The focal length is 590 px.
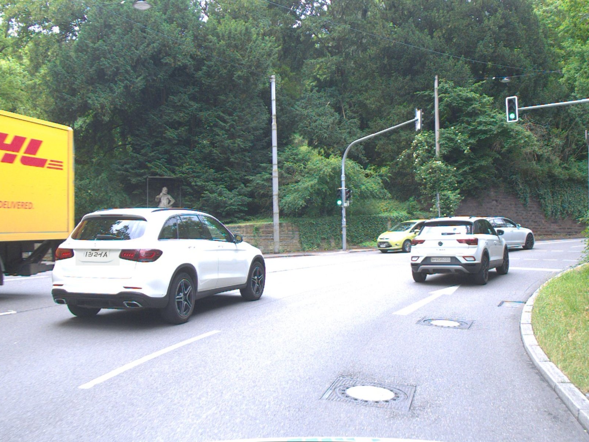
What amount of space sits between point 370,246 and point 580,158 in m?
22.9

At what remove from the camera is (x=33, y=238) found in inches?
443

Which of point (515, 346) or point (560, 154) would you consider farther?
point (560, 154)

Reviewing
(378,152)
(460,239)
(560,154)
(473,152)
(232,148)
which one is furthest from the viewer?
(378,152)

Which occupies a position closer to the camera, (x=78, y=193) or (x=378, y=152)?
(x=78, y=193)

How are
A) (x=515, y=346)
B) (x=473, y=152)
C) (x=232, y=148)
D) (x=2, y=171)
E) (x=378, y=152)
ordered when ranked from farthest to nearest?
(x=378, y=152)
(x=473, y=152)
(x=232, y=148)
(x=2, y=171)
(x=515, y=346)

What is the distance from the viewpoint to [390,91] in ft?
128

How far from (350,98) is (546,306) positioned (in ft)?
113

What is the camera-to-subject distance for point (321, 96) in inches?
1515

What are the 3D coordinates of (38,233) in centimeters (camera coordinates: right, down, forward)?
(-486, 23, 1138)

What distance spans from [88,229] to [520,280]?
35.5 ft

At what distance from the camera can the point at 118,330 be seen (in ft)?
27.0

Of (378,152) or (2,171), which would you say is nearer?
(2,171)

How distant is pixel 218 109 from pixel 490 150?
17166 millimetres

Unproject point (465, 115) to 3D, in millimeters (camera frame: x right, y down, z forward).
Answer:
(10680, -6257, 36851)

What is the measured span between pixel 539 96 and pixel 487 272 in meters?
29.2

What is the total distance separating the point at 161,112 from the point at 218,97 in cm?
341

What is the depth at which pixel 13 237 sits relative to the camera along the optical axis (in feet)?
35.3

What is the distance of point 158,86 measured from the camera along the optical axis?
33521 mm

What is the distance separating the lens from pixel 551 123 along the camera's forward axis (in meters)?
42.0

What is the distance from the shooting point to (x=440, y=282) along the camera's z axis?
574 inches

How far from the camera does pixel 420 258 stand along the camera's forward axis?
13.8m

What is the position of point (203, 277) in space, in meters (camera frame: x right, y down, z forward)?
(-1.42, 0.84, 9.27)
